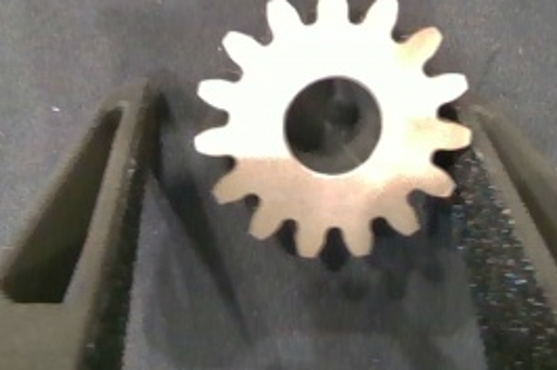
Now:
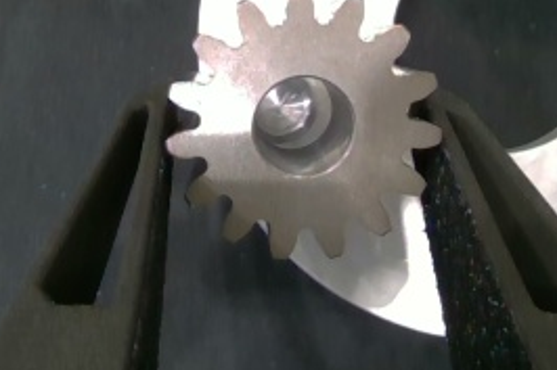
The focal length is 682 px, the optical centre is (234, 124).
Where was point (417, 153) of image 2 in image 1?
on the gripper
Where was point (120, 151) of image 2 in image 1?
on the gripper
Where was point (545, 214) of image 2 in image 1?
on the gripper
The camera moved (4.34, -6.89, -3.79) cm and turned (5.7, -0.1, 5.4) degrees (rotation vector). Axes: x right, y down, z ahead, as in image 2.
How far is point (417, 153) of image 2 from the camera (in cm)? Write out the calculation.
Match in image 1: it moves with the camera, so can't triangulate
Depth ≈ 11.1 cm
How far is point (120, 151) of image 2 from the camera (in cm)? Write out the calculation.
Match in image 1: it moves with the camera, so can't triangulate
Depth ≈ 9.9 cm
